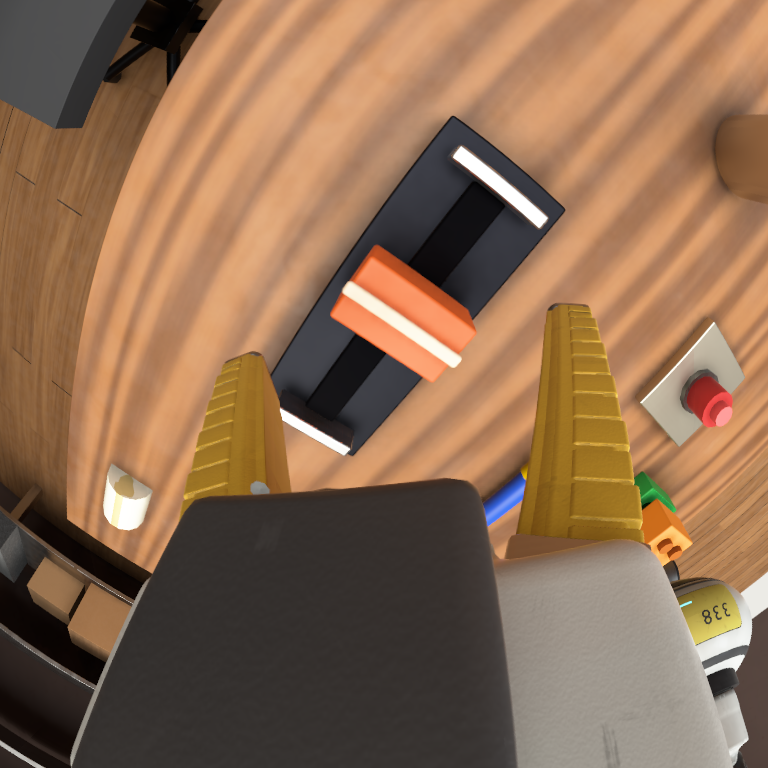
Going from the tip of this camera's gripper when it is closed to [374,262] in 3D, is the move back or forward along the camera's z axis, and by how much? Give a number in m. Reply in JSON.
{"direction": "forward", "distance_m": 0.022}

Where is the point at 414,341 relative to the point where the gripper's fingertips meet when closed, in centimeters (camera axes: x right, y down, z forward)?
(0.7, -1.0, 3.9)

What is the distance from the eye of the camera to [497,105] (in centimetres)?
20.0

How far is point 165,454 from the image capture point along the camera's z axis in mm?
363

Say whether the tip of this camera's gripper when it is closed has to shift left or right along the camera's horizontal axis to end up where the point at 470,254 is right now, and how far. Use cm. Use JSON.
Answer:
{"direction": "right", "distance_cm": 4.4}

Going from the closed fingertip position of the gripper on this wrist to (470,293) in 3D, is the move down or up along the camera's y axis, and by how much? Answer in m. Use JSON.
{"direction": "up", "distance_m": 0.044}

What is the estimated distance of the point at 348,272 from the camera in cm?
23.8

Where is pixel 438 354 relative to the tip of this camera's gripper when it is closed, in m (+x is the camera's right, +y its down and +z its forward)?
(0.020, -0.003, 0.041)

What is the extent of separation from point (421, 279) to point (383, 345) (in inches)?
1.74

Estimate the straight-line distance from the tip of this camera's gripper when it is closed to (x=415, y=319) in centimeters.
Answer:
4.2

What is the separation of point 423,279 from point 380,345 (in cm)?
4.7

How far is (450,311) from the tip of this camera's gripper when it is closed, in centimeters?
5.0

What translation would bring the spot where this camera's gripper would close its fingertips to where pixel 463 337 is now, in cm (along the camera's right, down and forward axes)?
(3.3, -1.2, 3.9)

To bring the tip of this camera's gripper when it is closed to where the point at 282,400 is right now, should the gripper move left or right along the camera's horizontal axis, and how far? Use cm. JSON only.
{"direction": "left", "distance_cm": 8.0}

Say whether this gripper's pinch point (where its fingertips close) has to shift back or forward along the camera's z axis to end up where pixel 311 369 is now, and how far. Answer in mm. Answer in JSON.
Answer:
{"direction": "forward", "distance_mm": 106}

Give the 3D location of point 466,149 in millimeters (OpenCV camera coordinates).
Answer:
(43, -122, 177)

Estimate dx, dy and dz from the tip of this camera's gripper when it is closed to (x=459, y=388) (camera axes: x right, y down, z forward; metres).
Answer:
(0.050, 0.016, 0.136)

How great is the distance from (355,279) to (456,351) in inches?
2.62

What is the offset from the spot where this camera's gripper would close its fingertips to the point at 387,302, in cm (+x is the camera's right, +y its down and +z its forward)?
(-0.7, -2.9, 3.2)

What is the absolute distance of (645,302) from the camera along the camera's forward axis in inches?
10.11
